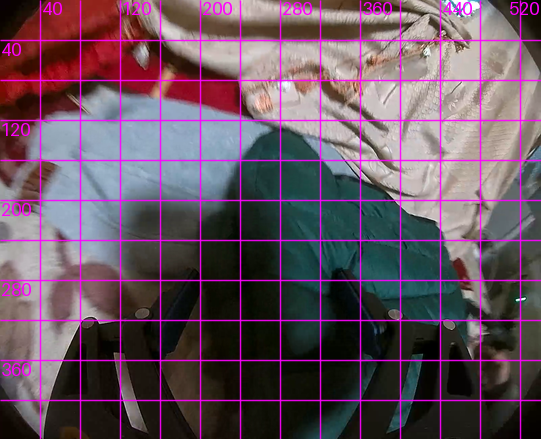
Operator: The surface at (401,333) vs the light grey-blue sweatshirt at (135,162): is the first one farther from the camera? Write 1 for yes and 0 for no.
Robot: 0
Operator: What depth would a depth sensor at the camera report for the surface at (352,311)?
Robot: The camera is 0.087 metres from the surface at (352,311).
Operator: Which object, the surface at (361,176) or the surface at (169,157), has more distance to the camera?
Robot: The surface at (361,176) sits farther back.
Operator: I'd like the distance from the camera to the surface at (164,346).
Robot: The depth is 0.061 metres.
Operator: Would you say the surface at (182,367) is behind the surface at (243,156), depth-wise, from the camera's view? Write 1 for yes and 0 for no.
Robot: 0
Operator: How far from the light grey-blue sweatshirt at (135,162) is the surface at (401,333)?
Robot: I get 0.183 metres.
